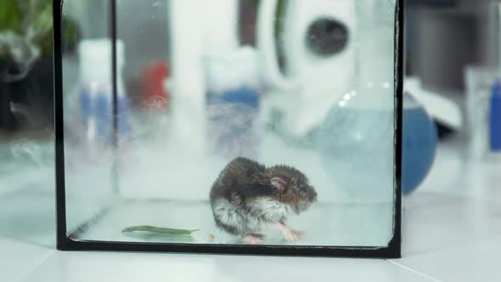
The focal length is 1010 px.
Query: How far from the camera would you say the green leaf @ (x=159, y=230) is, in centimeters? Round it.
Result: Approximately 63 centimeters.
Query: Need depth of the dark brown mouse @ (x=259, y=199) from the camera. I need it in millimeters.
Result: Estimated at 613 millimeters.
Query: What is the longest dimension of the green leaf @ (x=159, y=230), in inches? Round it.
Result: My estimate is 2 inches.
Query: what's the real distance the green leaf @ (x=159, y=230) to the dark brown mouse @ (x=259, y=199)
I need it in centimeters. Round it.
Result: Estimated: 7 centimeters.
